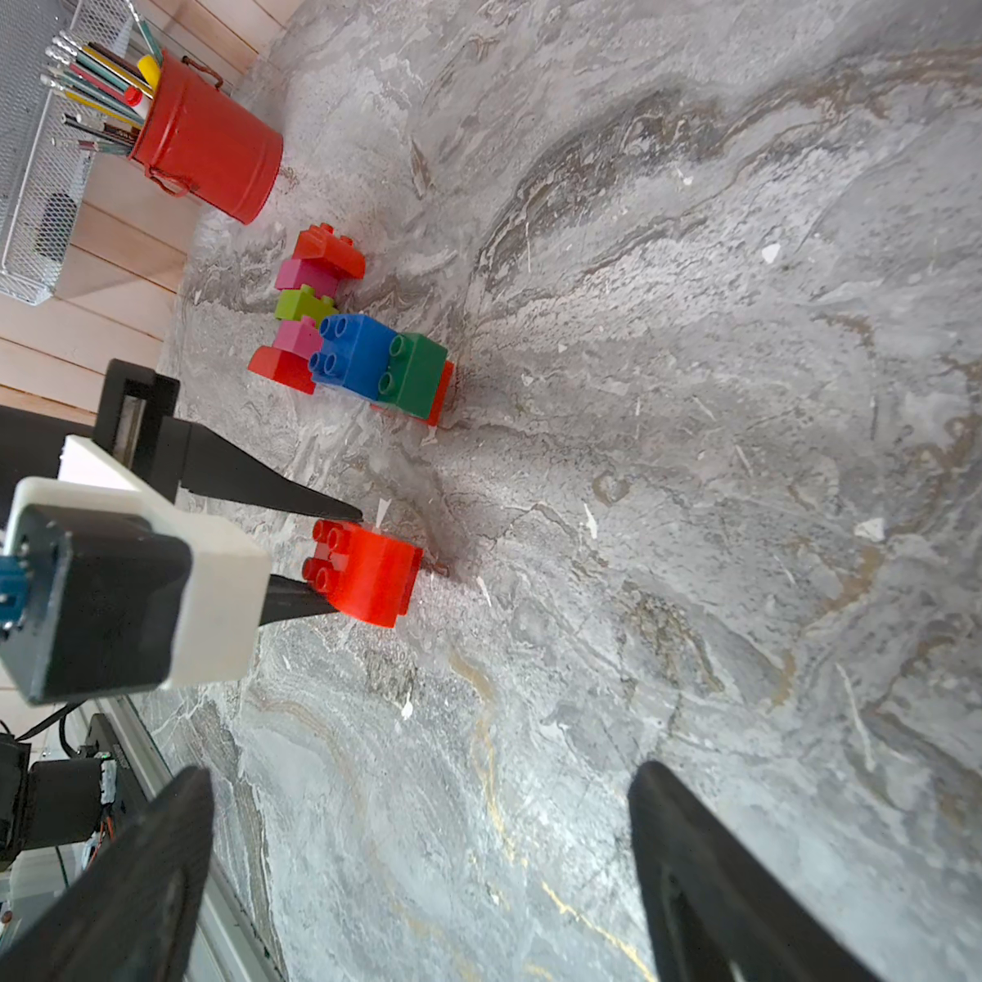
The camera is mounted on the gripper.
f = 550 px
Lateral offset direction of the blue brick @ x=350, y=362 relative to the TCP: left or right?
That's left.
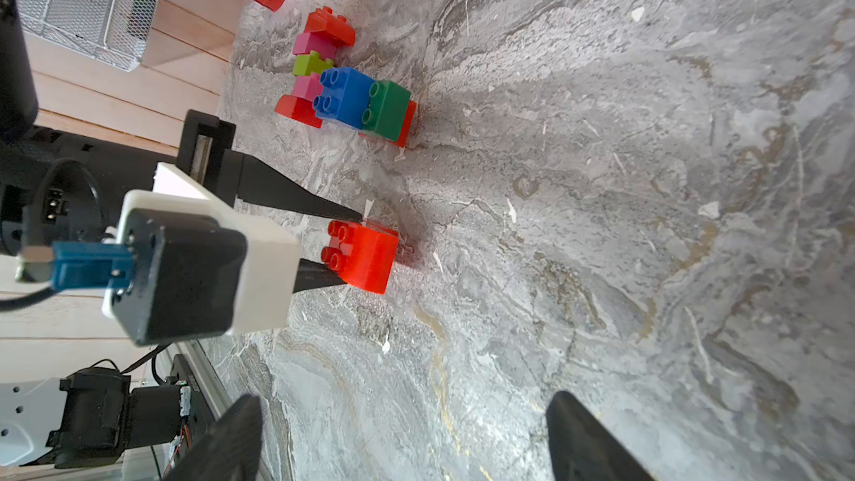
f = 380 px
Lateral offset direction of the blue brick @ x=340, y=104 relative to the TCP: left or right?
That's left.
